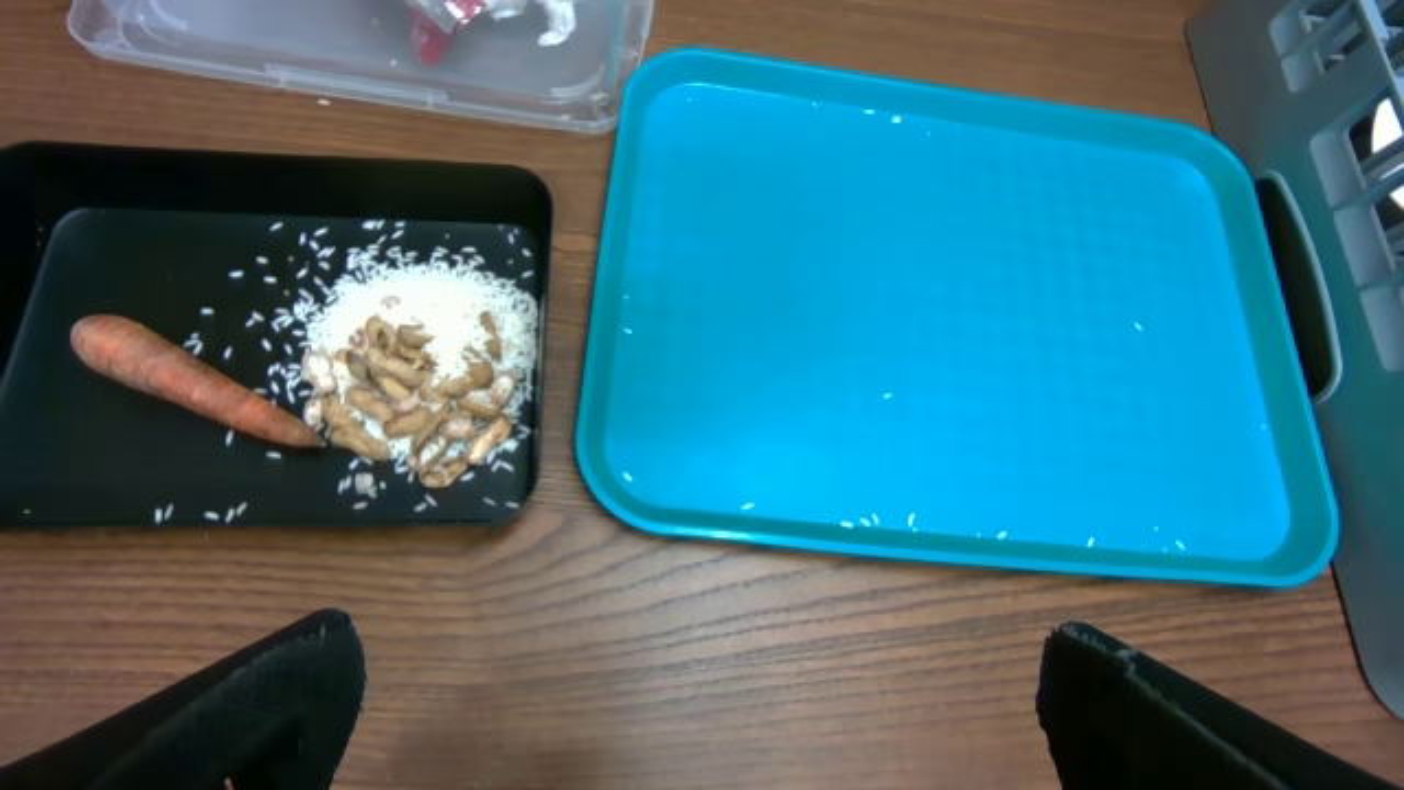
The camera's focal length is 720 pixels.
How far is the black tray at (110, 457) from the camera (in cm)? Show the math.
Real size ≈ 18.0 cm
Edge pixels: (275, 156), (275, 523)
Apparent size = 523 - 156 = 367 px
Distance from the camera = focal length · real size / apparent size = 720 · 18.0 / 367 = 35.3 cm
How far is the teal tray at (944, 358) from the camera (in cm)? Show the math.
Real size ≈ 40.9 cm
Edge pixels: (598, 282), (1296, 360)
Apparent size = √((1296 - 598)² + (360 - 282)²) = 702 px
Distance from the camera = focal length · real size / apparent size = 720 · 40.9 / 702 = 41.9 cm
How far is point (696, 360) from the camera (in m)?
0.38
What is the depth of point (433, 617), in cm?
32.5
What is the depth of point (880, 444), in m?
0.38
